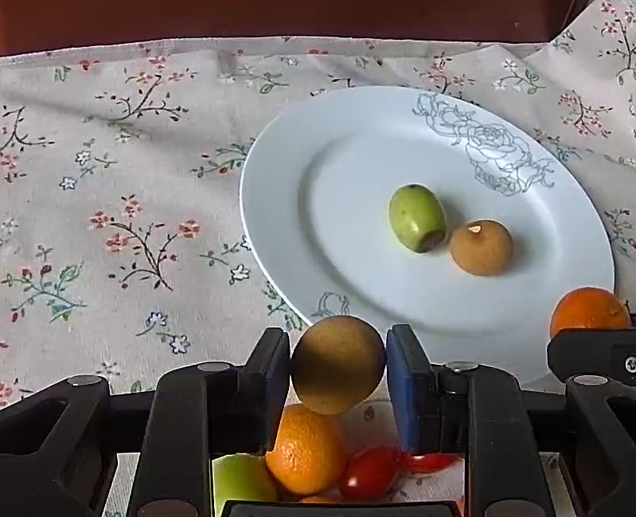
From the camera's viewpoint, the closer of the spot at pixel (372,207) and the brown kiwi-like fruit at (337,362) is the brown kiwi-like fruit at (337,362).
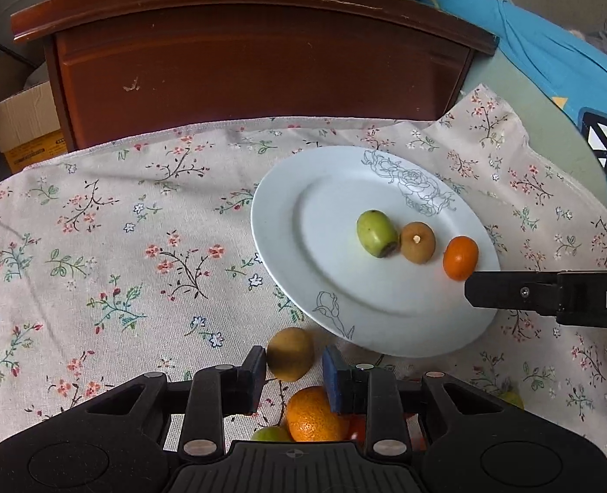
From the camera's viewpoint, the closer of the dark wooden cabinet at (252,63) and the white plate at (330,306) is the white plate.
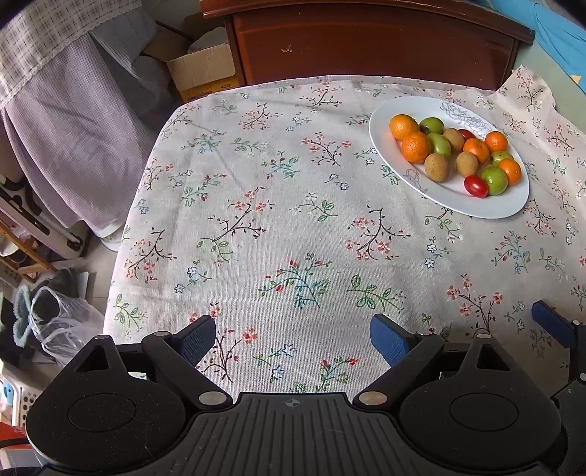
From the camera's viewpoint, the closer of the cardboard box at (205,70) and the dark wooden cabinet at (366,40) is the dark wooden cabinet.
